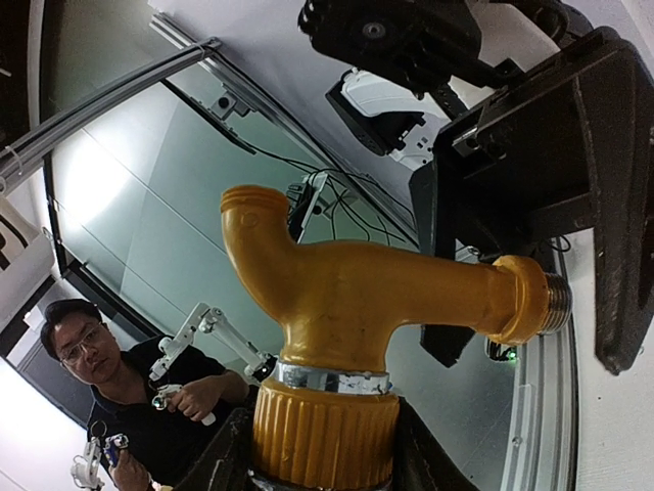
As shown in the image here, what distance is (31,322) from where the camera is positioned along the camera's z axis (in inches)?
94.38

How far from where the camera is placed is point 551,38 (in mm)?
134

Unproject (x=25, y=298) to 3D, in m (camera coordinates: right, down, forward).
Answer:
(-2.469, 0.434, 2.217)

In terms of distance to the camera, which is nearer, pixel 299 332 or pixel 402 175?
pixel 299 332

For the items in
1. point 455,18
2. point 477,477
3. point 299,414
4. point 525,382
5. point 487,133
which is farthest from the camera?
point 525,382

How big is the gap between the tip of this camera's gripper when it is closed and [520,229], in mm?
129

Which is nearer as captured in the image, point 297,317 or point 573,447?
point 297,317

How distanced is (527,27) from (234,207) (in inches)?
6.57

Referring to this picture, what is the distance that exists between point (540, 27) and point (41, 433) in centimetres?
360.2

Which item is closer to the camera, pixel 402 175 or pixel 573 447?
pixel 573 447

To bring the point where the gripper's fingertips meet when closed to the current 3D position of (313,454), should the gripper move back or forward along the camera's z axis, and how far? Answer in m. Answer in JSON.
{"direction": "back", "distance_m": 0.027}

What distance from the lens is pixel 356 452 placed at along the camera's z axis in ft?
0.225

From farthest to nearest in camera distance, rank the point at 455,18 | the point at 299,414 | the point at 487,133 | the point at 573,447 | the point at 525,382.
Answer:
the point at 525,382
the point at 573,447
the point at 487,133
the point at 455,18
the point at 299,414

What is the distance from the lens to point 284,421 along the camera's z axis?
0.071 m

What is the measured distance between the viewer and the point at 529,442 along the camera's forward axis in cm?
35.1

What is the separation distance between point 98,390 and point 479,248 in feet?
3.266

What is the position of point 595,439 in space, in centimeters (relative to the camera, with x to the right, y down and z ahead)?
(32.8, 22.9, 28.5)

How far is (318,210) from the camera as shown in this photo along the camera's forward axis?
2.867 ft

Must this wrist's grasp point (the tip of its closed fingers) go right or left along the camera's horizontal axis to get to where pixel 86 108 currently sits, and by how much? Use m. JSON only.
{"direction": "left", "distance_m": 0.373}

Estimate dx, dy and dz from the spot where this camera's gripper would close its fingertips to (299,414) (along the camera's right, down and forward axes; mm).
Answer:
(-6, -15, -24)

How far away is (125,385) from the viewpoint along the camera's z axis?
2.616 ft

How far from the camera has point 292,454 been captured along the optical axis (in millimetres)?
68

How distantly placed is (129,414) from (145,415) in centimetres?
4.6

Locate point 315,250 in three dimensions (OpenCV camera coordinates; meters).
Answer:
(-0.001, 0.001, 0.089)

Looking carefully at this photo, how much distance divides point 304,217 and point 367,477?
684mm

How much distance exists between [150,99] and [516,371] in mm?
1148

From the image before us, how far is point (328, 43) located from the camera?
104 mm
